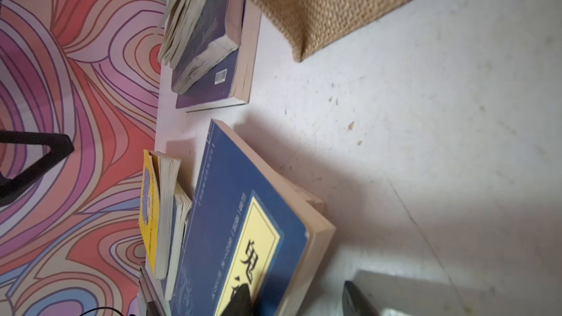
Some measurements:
fingertips to the navy book at (227, 192) - 2.9 inches.
